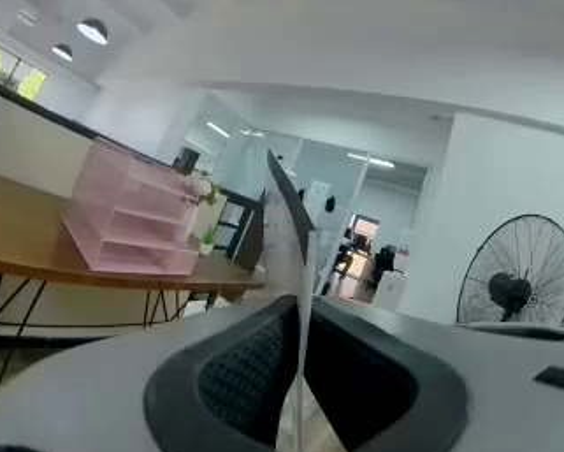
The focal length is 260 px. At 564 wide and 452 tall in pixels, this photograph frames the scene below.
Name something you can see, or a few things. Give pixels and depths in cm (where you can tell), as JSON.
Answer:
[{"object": "notebook", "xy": [289, 227]}, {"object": "organizer", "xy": [136, 218], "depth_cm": 63.6}]

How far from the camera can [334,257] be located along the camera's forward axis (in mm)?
3885

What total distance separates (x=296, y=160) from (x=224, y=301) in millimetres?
2706

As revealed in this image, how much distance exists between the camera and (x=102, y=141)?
67.3 centimetres

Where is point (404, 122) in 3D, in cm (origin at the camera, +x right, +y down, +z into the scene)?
(182.1, -147.6, 344.9)

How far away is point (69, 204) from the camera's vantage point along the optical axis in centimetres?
71.1

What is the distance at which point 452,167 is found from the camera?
60.66 inches

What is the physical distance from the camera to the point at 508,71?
1281 mm

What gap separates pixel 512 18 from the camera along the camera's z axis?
1242mm

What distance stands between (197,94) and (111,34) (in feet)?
9.928

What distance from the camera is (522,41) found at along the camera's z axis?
1.213m

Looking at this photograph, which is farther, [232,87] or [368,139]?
[368,139]

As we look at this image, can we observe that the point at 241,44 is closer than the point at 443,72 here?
No

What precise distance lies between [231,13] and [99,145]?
3.474 metres

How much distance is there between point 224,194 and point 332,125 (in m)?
2.901

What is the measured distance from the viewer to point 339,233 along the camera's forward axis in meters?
3.847

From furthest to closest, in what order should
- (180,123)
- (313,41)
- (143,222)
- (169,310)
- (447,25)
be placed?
(180,123), (313,41), (447,25), (169,310), (143,222)

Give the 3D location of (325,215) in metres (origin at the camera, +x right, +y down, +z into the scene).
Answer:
(0.656, -0.148, 3.962)
